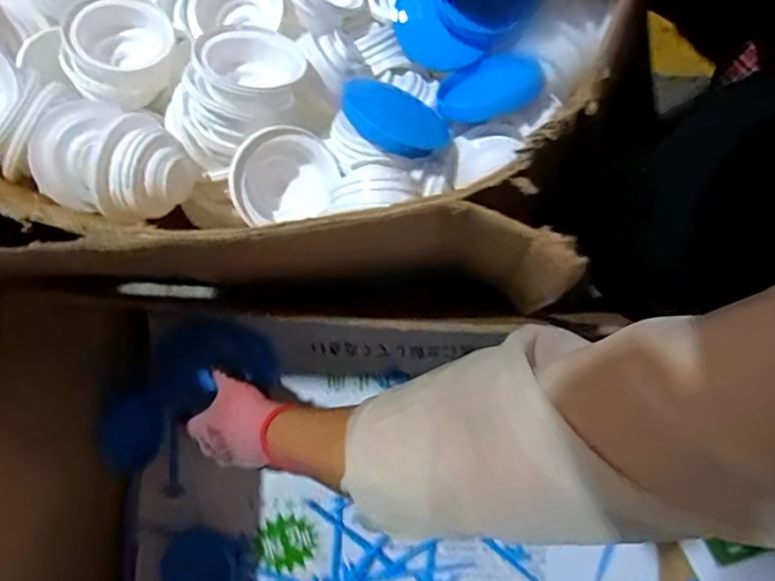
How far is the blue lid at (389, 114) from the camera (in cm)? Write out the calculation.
Opposite edges: (341, 91), (446, 147)
Physical size ≈ 8.7 cm
Apparent size = √((446 − 341)² + (147 − 91)²) = 119 px
Focal length ≈ 580 px
Distance = focal length × physical size / apparent size = 580 × 8.7 / 119 = 42.4 cm
